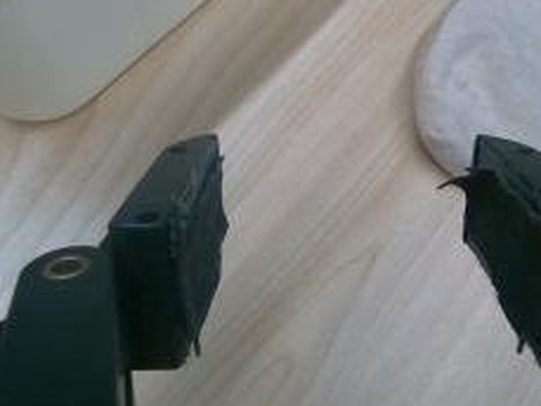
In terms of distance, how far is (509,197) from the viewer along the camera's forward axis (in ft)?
0.295

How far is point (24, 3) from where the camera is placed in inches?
5.35

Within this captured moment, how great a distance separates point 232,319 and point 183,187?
98 millimetres

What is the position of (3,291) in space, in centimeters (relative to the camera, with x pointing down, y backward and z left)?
(2.9, -17.7, 8.7)

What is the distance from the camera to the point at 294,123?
202 mm

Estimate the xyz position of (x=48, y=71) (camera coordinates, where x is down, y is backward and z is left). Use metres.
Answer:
(-0.042, -0.165, 0.070)

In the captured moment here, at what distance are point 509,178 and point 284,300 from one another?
0.105 m

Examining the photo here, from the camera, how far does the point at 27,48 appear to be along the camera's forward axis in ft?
0.495

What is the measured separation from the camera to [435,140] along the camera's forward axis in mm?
203

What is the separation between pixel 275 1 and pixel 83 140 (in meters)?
0.099

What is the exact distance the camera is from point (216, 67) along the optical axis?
207 millimetres

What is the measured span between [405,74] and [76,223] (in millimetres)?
142

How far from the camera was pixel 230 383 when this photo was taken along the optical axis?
0.563 feet

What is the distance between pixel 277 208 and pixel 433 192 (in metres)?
0.062

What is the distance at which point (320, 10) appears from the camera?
0.220 meters

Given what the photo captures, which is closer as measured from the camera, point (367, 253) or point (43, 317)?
point (43, 317)

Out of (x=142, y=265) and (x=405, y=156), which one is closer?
(x=142, y=265)

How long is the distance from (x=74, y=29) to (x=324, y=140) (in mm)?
96

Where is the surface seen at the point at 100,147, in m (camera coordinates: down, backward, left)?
(-0.021, -0.194, 0.062)

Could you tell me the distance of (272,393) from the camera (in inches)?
6.75

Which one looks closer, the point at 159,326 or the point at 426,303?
the point at 159,326
